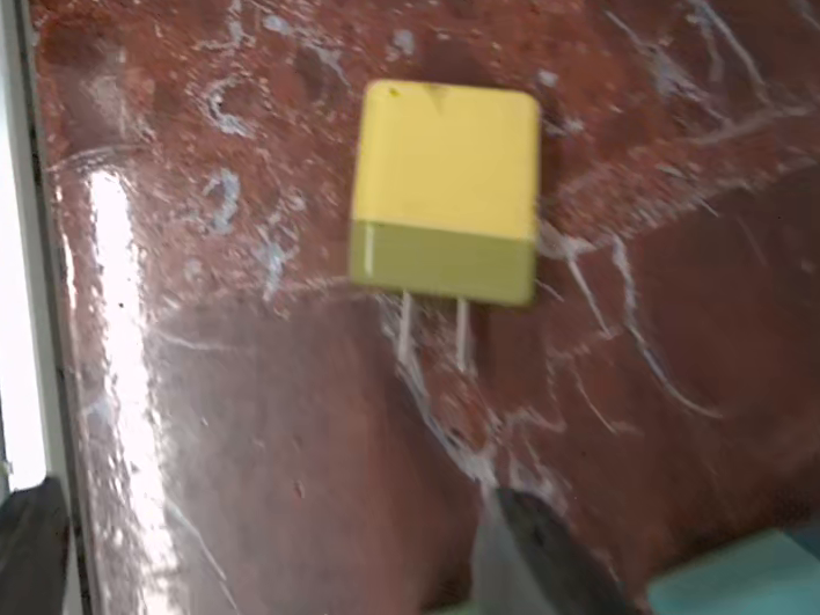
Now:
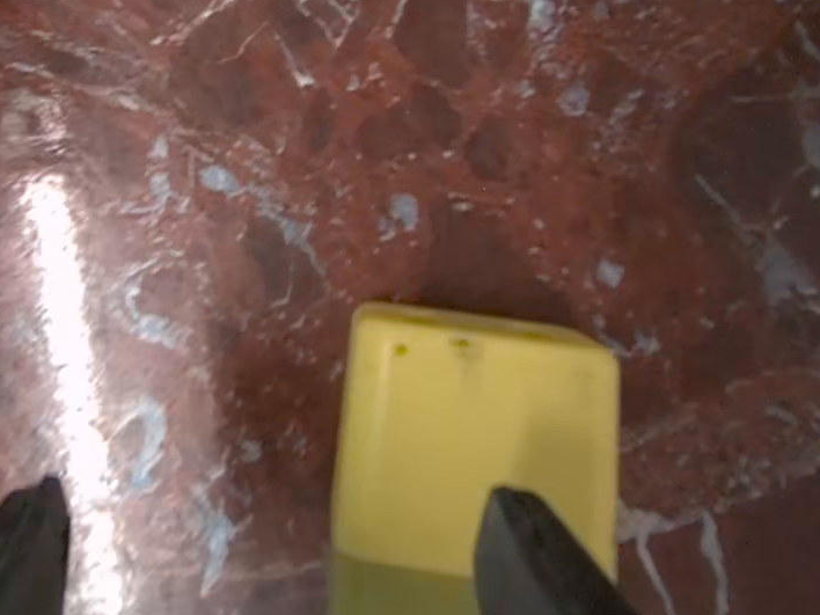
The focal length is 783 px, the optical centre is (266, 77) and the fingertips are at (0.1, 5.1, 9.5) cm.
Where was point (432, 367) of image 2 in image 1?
[414, 102]
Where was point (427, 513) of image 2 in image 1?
[412, 192]
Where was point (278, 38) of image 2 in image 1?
out of view
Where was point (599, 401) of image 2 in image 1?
[524, 122]
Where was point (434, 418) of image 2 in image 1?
[416, 134]
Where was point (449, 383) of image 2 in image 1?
[425, 112]
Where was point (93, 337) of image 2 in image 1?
[189, 130]
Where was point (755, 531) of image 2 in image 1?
[653, 249]
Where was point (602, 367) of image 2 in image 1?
[527, 103]
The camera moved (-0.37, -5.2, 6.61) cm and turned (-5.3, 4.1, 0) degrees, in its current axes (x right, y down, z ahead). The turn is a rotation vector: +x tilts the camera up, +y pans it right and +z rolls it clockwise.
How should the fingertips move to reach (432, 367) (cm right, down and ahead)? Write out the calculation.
In image 1: (414, 102)
Lens distortion: small
Without the rotation = (414, 102) rotated by (5.3, -4.1, 0) degrees = (357, 30)
Disparity in y = 30 - 367 = -337 px
Pixels from centre = 30 - 77 = -47 px
Depth = (focal length * move down - pixels from centre * move ahead) / disparity = (783 * (-5.2) - (-47) * 6.61) / (-337) = (-4071.6 - (-310.67)) / (-337) = -3760.93 / (-337) = 11.2 cm
Right of the camera: about 2.4 cm
Down from the camera: about 3.9 cm
Offset = (right, down, depth) - fingertips = (2.4, 3.9, 11.2) - (0.1, 5.1, 9.5) = (2.3, -1.2, 1.7) cm
Between the fingers? no
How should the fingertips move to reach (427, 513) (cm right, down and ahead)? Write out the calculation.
In image 1: (412, 192)
Lens distortion: small
Without the rotation = (412, 192) rotated by (5.3, -4.1, 0) degrees = (354, 118)
Disparity in y = 118 - 513 = -395 px
Pixels from centre = 118 - 77 = 41 px
Depth = (focal length * move down - pixels from centre * move ahead) / disparity = (783 * (-5.2) - 41 * 6.61) / (-395) = (-4071.6 - 271.01) / (-395) = -4342.61 / (-395) = 11.0 cm
Right of the camera: about 2.3 cm
Down from the camera: about 5.7 cm
Offset = (right, down, depth) - fingertips = (2.3, 5.7, 11.0) - (0.1, 5.1, 9.5) = (2.2, 0.6, 1.5) cm
Between the fingers? maybe
